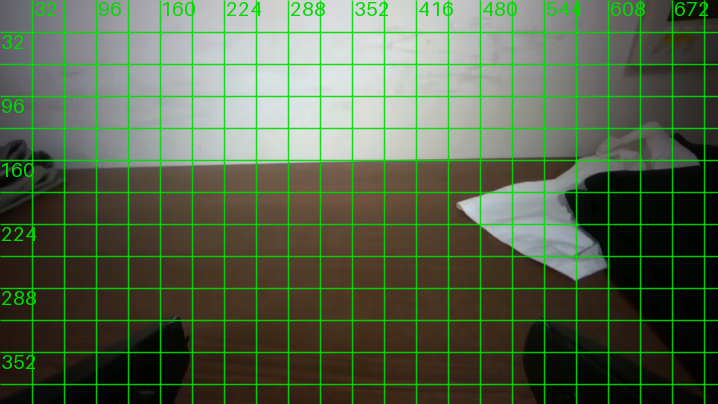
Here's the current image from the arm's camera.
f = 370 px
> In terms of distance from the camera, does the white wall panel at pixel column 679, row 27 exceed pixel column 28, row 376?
yes
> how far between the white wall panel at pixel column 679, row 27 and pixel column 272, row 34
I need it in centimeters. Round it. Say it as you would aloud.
fifty-seven centimetres
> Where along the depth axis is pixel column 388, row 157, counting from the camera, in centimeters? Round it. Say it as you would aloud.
sixty-four centimetres
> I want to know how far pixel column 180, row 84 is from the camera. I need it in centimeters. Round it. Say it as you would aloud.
sixty centimetres
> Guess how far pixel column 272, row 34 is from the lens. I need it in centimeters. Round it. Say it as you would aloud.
fifty-five centimetres
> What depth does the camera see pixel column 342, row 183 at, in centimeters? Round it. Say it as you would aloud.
fifty-seven centimetres
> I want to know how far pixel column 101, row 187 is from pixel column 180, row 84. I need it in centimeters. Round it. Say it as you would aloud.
twenty-two centimetres
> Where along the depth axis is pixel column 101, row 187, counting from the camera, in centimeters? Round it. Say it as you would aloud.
sixty-one centimetres
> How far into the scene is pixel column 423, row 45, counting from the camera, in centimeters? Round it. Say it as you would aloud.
fifty-four centimetres
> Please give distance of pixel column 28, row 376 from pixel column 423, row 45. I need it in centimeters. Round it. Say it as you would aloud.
fifty-eight centimetres
